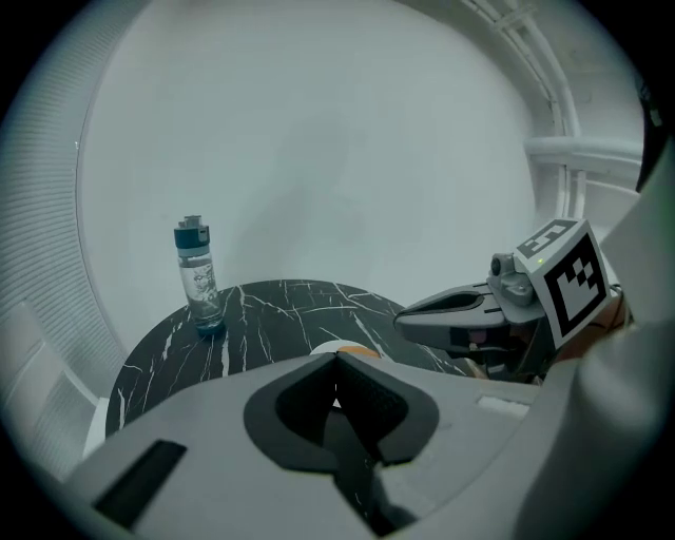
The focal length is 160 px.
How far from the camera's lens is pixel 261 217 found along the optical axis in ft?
1.873

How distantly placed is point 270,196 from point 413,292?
0.860 metres

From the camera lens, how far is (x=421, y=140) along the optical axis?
589 mm

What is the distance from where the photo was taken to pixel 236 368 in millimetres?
245

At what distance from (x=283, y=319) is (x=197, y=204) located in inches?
22.30

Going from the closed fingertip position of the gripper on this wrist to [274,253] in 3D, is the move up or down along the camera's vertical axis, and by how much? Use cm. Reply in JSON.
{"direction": "up", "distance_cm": 12.2}

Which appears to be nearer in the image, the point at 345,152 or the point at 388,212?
the point at 345,152

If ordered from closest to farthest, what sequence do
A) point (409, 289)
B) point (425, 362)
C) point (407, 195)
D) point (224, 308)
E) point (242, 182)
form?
point (425, 362)
point (224, 308)
point (242, 182)
point (407, 195)
point (409, 289)

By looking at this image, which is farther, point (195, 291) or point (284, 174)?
point (284, 174)

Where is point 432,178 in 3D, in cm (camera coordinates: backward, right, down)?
(-66.3, 47.7, -46.0)

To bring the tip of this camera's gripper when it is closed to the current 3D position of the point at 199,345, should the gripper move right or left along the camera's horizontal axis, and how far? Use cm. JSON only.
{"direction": "left", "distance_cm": 31.2}

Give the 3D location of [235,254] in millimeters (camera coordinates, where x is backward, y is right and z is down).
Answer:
(-589, -420, -65)

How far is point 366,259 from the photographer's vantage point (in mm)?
724

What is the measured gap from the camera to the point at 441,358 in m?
0.328

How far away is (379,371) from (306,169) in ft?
2.197

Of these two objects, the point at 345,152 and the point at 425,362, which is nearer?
the point at 425,362

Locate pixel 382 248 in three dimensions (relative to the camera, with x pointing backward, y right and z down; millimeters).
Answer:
(-722, 208, -103)

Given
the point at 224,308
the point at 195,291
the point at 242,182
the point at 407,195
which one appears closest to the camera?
the point at 195,291

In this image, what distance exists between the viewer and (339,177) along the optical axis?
58.8 cm

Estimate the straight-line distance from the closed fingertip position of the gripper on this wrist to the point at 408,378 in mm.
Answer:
53

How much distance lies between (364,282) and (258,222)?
536 millimetres

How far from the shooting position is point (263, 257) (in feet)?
2.036

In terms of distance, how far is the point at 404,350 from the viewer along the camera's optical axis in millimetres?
350

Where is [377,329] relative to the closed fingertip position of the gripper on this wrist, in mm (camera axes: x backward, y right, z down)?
(-308, 101, 111)

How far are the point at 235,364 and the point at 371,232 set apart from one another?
0.660m

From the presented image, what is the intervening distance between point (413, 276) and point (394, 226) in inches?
12.04

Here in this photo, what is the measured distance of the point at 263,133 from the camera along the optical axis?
46.3 centimetres
